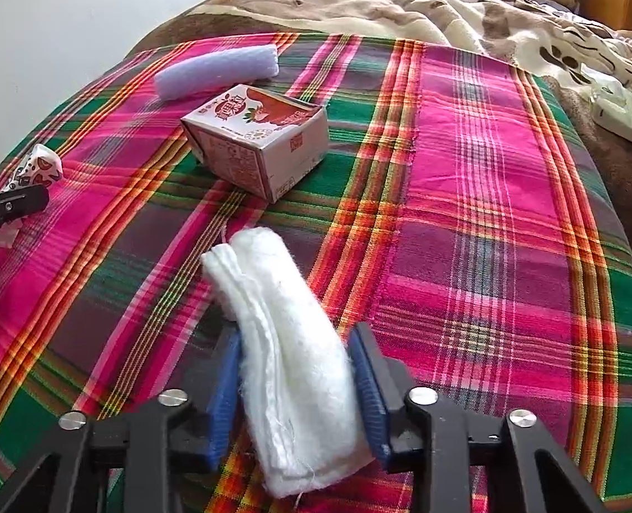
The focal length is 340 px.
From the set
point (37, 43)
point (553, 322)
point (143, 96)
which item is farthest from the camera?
point (37, 43)

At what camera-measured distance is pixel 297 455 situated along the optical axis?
89mm

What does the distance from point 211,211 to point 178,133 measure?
9.8 cm

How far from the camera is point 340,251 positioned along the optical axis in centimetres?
15.7

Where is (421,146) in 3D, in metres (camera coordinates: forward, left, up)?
(0.201, -0.067, 0.068)

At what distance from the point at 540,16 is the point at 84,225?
0.900 meters

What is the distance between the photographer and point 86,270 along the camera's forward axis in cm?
15.9

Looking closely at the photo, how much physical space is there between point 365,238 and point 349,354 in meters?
0.066

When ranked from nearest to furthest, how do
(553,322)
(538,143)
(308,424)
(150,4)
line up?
(308,424)
(553,322)
(538,143)
(150,4)

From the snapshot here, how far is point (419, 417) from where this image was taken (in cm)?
7.4

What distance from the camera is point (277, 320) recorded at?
112 mm

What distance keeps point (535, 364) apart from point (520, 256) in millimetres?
55

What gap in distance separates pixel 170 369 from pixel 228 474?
50mm

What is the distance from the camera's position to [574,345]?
0.117 meters

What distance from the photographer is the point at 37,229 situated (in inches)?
7.21

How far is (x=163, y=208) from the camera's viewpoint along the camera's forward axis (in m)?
0.183

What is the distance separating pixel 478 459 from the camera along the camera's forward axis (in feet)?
0.219

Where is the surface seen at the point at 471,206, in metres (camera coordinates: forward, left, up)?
(0.168, -0.083, 0.026)

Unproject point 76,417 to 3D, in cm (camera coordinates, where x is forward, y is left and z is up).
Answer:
(6.1, 5.7, -4.0)

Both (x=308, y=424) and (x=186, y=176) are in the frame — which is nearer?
(x=308, y=424)

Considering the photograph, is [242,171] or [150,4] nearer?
[242,171]

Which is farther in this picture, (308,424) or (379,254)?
(379,254)

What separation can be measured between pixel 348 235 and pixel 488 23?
2.373 feet
